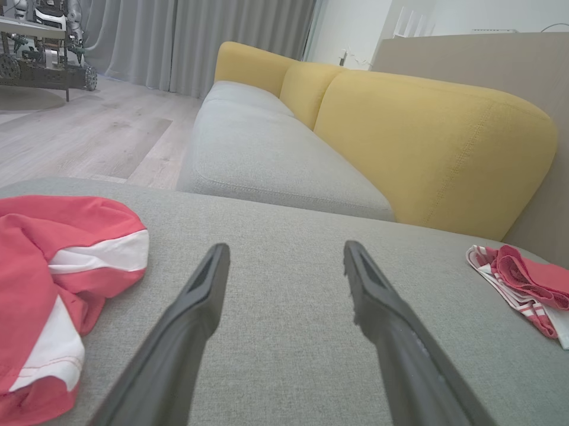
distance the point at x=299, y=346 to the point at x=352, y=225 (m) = 0.3
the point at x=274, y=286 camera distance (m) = 0.3
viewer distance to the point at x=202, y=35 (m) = 3.0
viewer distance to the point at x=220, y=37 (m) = 3.0
